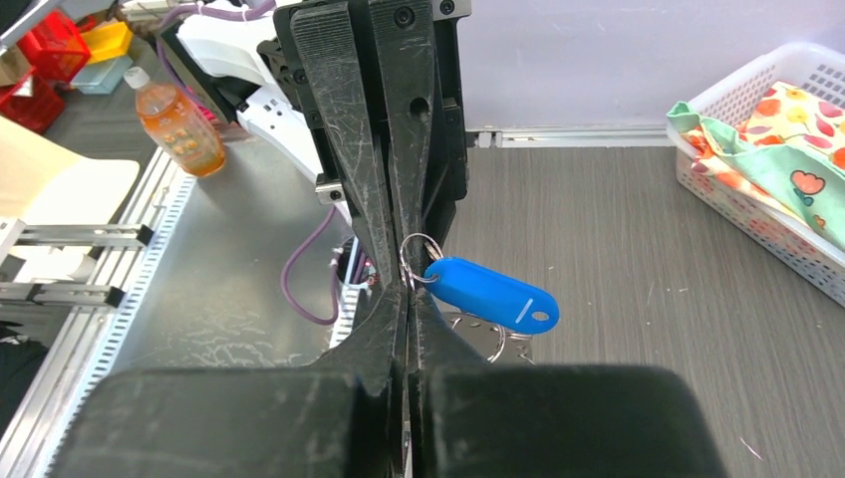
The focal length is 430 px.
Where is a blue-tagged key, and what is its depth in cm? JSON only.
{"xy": [508, 303], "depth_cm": 13.9}
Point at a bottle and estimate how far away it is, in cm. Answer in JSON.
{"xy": [180, 129], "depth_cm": 70.4}
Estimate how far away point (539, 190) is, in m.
0.667
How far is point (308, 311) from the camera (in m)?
0.631
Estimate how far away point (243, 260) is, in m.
0.695
